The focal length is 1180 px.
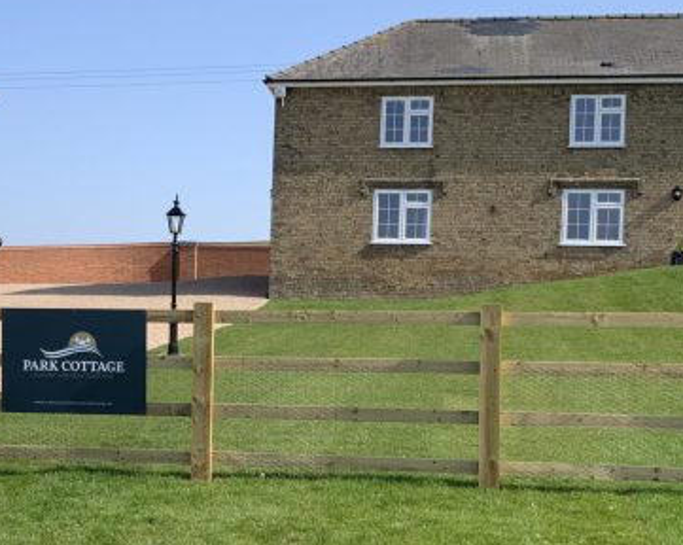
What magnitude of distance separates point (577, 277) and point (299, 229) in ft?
25.2

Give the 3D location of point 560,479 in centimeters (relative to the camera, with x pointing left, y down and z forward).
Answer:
(-170, 161, 921)

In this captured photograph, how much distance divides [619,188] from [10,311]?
25681mm

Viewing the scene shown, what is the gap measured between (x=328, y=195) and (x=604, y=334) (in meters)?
12.3

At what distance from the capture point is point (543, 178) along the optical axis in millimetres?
32691

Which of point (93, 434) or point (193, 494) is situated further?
point (93, 434)

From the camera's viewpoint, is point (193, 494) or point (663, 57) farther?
point (663, 57)

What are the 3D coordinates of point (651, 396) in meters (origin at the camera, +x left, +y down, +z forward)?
(-3.76, 1.52, 14.58)

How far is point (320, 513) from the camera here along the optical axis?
7.84 m

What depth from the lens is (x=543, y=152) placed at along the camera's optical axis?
32.7 meters

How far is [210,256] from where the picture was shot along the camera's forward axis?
4647cm

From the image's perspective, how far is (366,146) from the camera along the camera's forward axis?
33.0 metres

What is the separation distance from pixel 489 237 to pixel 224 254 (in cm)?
1624

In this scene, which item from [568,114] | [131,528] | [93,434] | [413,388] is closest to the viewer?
[131,528]

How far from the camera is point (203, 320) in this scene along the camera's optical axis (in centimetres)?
860

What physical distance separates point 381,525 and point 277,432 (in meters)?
4.36

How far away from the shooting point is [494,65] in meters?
33.3

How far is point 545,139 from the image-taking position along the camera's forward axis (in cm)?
3264

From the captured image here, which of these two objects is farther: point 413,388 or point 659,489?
point 413,388

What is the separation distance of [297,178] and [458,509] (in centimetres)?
2559

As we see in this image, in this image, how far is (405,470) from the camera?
29.2ft

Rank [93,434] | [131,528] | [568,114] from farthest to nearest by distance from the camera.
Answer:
[568,114] > [93,434] > [131,528]

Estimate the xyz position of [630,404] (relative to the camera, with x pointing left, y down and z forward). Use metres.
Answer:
(-3.32, 1.53, 13.79)
